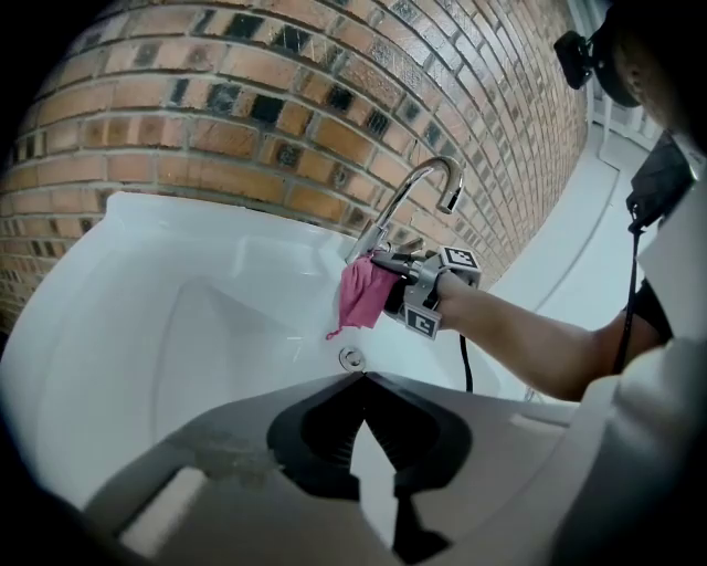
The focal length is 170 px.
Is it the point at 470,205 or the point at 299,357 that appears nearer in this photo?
the point at 299,357

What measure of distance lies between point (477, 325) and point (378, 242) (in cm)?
23.1

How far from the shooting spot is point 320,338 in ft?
1.10

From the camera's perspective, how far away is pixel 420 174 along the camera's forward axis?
0.773 ft

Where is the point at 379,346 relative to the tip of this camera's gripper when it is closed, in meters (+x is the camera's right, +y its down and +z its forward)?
(0.050, 0.101, 0.296)

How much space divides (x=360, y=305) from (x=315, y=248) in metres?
0.15

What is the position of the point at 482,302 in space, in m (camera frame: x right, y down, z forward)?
(0.162, 0.021, 0.184)

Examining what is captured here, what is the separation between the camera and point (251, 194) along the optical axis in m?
0.24

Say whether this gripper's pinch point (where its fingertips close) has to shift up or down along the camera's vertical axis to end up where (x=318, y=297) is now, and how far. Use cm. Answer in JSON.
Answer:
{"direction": "up", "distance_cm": 2.9}

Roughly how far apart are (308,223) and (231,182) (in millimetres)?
164

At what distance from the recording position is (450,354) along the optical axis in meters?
0.42

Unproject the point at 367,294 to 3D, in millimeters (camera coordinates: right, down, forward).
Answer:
(20, 16, 304)

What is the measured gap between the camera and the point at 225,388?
0.661 feet

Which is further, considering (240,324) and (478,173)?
(478,173)

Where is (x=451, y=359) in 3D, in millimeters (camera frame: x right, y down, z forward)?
(269, 211, 415)

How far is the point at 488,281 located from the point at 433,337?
3.763ft

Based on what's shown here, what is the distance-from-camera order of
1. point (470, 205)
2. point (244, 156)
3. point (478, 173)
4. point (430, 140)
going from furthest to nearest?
1. point (470, 205)
2. point (478, 173)
3. point (430, 140)
4. point (244, 156)

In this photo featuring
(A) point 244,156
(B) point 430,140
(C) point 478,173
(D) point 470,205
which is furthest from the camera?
(D) point 470,205

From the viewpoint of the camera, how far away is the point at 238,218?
24.7 centimetres

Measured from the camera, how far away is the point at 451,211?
173mm

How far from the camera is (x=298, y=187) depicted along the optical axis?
27.1 cm

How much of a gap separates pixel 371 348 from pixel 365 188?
1.199 ft

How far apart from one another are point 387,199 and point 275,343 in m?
0.38

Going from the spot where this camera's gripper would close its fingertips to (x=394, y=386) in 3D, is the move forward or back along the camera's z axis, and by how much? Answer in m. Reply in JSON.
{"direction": "back", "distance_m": 0.031}

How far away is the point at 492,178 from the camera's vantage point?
39.8 cm

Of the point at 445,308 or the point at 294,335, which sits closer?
the point at 445,308

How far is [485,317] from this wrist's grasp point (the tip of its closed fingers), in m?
0.17
